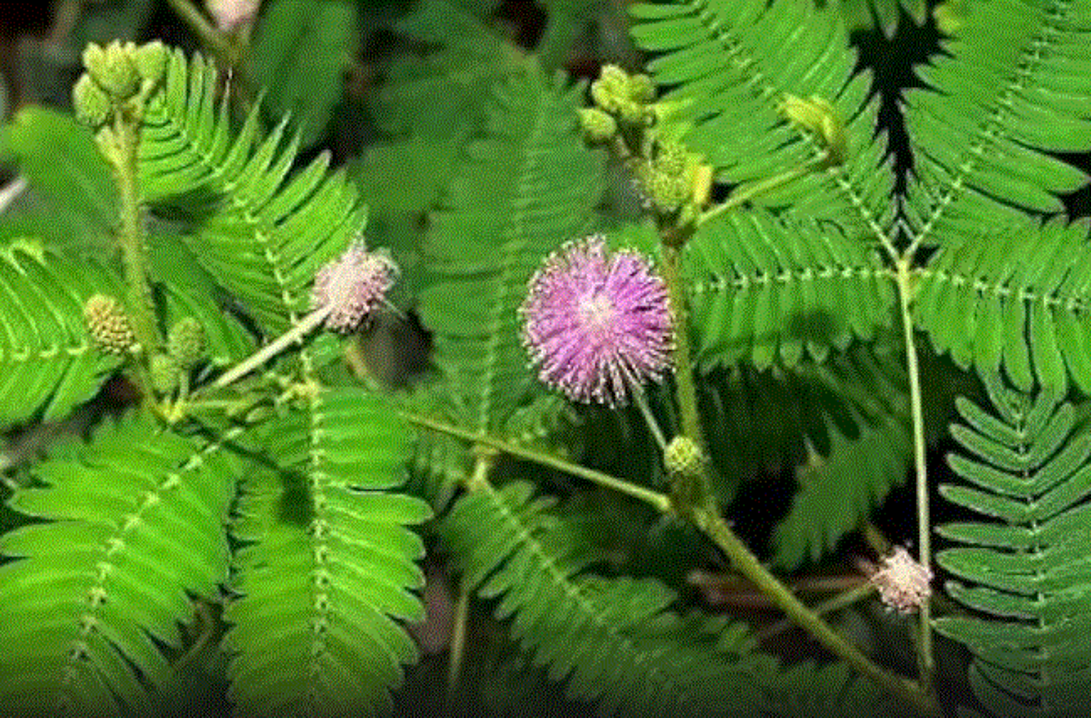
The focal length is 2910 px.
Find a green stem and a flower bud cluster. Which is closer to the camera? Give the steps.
Green stem: pixel (918, 459), depth ≈ 35.7 cm
Flower bud cluster: pixel (116, 78), depth ≈ 31.8 cm
Comparison: 31.8 < 35.7
Closer: flower bud cluster
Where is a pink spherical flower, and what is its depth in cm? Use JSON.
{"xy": [597, 322], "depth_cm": 33.3}
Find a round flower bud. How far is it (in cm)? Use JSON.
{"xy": [353, 286], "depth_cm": 33.7}
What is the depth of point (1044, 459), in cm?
35.3
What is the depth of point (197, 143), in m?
0.35
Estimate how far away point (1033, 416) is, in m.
0.35
